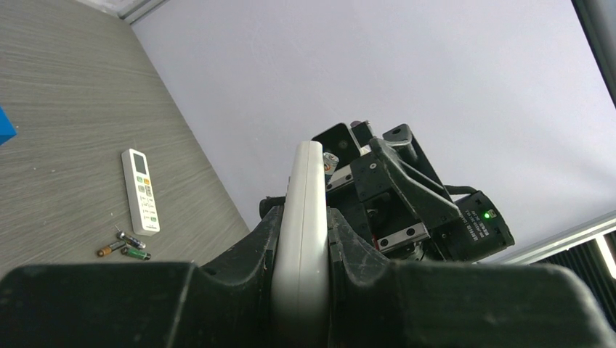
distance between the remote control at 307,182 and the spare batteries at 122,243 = 40.7 centimetres
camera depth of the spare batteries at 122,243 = 43.8 centimetres
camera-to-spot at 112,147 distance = 51.5 centimetres
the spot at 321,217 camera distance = 11.6 centimetres
